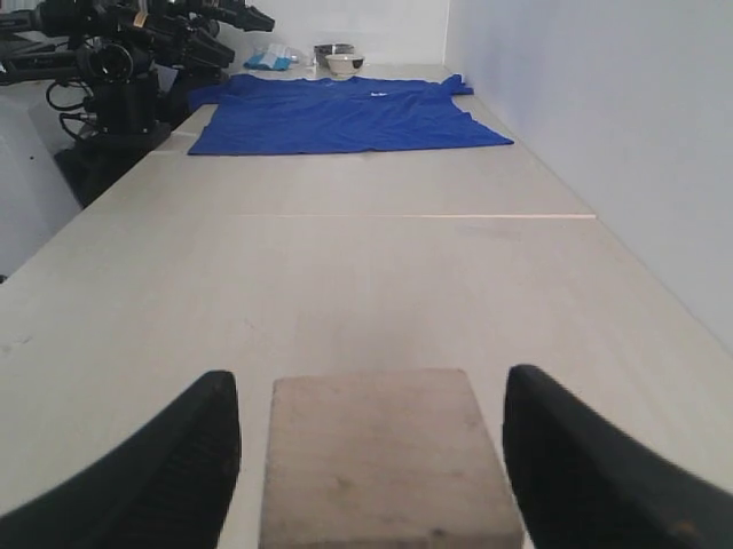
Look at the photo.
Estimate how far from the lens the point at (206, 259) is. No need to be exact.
65 centimetres
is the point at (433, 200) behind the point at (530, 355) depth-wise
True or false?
True
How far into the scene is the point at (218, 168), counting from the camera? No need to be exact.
94 centimetres
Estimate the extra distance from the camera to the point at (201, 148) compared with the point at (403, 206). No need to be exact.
23 centimetres
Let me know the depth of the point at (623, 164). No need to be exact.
71 centimetres
